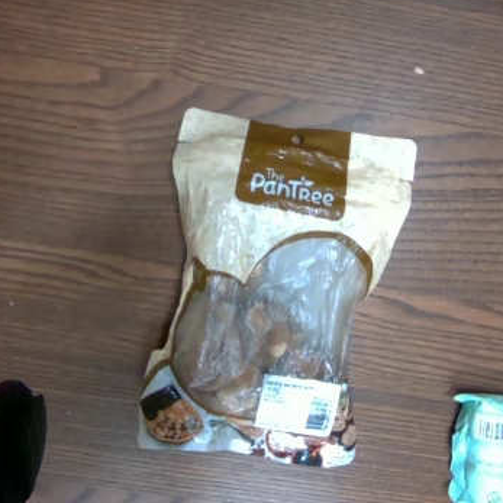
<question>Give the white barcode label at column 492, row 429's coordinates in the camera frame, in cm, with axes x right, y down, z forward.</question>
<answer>(15.2, 12.6, 31.6)</answer>
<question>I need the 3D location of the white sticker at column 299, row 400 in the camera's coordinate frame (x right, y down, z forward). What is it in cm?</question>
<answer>(2.0, 9.8, 29.5)</answer>
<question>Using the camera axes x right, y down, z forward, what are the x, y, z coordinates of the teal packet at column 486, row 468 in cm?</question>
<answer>(14.7, 15.1, 31.4)</answer>
